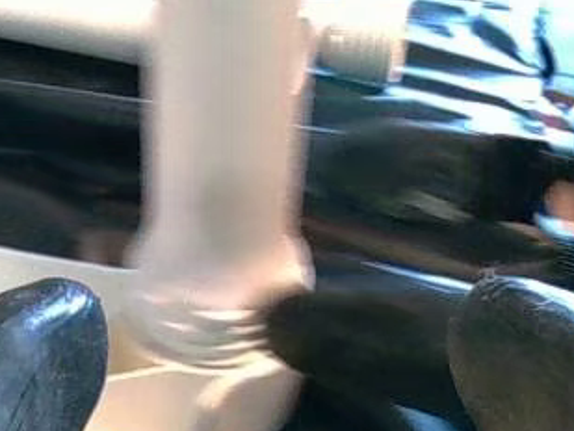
Is the distance from the camera to point <49, 405> smaller than the distance from the camera to point <353, 327>? (yes/no) Answer: yes
Is the distance from the camera to point <65, 175> smaller than the distance from the camera to point <84, 398>? (yes/no) Answer: no
Is the distance from the camera to point <103, 339> smaller than the distance from the camera to point <175, 244>? (yes/no) Answer: yes
how far away is point <296, 409> from the camera in this shot
Use a full sentence. Answer: The z-distance from the camera to point <296, 409> is 19.2cm.
